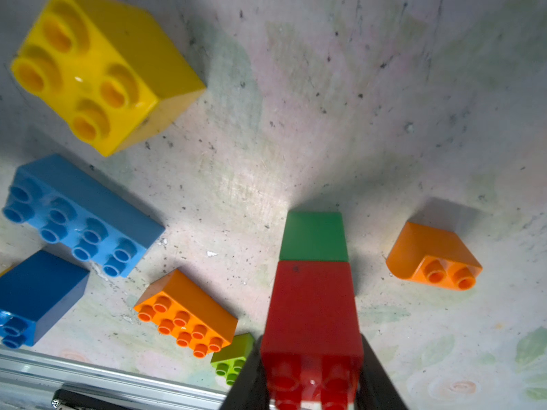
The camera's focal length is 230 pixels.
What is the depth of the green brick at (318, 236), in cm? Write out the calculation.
Physical span ≈ 3.1 cm
Opposite edges: (283, 235), (345, 237)
Span in the image = √((345 - 283)² + (237 - 235)²) = 62 px
Depth = focal length × physical span / span in the image = 230 × 3.1 / 62 = 11.5 cm
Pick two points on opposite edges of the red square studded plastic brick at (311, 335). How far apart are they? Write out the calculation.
Physical span ≈ 3.2 cm
Opposite edges: (263, 335), (360, 335)
Span in the image = 360 - 263 = 97 px
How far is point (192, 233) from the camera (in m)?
0.147
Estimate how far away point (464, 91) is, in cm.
10.4
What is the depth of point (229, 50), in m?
0.099
